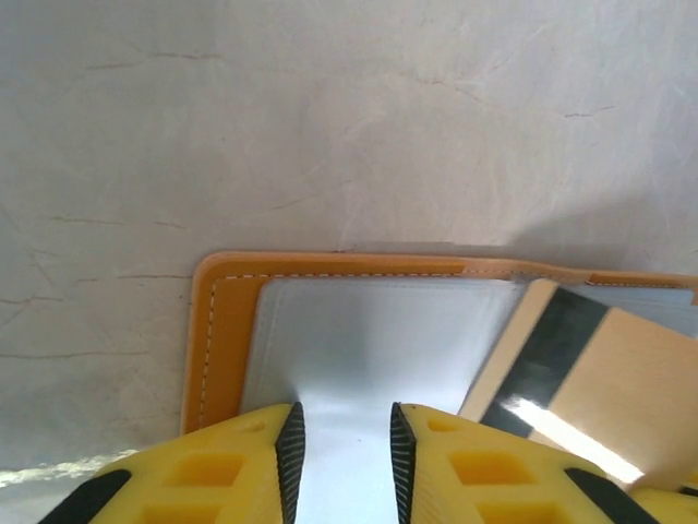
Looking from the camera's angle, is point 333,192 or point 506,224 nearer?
point 333,192

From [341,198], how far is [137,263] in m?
0.037

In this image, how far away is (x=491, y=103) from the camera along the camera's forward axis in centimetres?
8.6

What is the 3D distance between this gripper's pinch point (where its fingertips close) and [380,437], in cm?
2.2

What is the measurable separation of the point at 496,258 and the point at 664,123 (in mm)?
61

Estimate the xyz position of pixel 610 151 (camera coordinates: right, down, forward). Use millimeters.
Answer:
(68, -29, 108)

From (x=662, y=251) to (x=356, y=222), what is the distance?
0.397ft

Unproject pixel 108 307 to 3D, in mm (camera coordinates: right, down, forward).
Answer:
(-38, 7, 69)

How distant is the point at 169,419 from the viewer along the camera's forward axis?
8.4cm

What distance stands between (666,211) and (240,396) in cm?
13.8

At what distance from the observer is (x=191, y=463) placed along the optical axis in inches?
2.72

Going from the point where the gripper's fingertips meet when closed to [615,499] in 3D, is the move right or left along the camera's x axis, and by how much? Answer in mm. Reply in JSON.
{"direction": "right", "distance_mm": 35}

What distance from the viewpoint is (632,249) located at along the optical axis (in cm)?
13.4

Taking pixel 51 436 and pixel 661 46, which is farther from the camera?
pixel 661 46

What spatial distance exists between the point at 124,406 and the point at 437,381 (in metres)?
0.072

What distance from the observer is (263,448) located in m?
0.069

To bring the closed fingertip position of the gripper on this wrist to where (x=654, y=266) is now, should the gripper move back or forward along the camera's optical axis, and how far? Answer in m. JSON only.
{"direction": "forward", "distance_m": 0.053}

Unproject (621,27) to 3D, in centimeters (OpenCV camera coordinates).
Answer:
(6.1, -5.1, 9.2)

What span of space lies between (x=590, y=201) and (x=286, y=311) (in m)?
0.087

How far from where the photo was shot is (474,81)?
0.082 meters

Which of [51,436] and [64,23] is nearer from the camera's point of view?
[64,23]

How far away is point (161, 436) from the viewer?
85 mm

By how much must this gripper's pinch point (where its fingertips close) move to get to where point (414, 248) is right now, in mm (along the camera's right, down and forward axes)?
(15, -38, 1)

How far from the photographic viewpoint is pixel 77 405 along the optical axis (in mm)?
75

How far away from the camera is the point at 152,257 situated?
0.069 m

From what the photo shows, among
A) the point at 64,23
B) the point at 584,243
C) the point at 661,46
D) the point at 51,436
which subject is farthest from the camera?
the point at 584,243

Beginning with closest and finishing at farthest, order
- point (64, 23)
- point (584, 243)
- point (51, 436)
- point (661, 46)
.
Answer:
1. point (64, 23)
2. point (51, 436)
3. point (661, 46)
4. point (584, 243)
